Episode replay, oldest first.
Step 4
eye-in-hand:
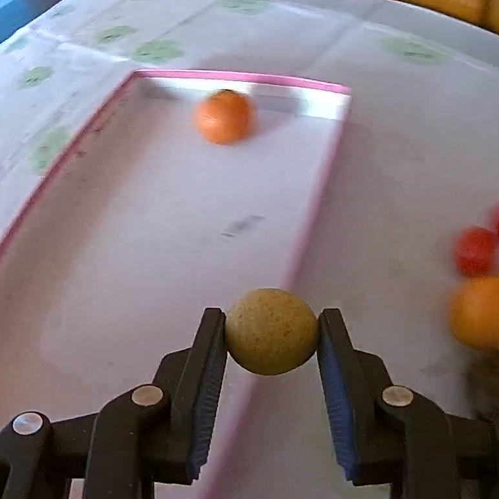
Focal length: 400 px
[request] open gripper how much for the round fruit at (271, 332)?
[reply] 2.7 centimetres
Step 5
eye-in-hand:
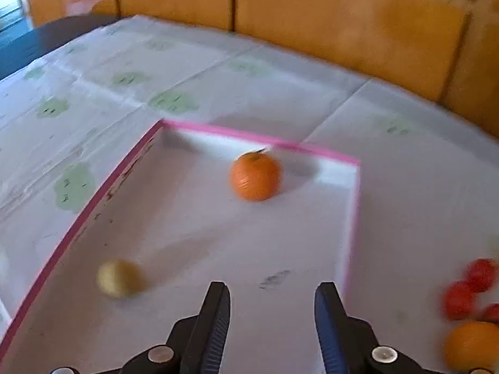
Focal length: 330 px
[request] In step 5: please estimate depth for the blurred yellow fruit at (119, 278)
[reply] 19.8 centimetres
